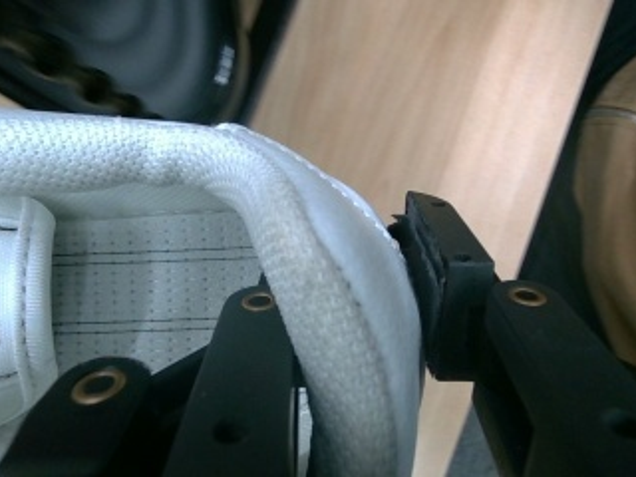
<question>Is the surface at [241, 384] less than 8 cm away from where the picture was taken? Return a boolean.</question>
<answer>True</answer>
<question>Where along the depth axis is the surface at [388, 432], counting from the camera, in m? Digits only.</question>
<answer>0.069</answer>
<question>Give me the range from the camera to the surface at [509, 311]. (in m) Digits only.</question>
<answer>0.073</answer>
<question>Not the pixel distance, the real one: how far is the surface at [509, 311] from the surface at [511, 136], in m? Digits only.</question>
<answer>0.321</answer>
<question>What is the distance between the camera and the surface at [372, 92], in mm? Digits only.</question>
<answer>362</answer>
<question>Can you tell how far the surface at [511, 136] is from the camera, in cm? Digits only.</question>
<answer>35.1</answer>
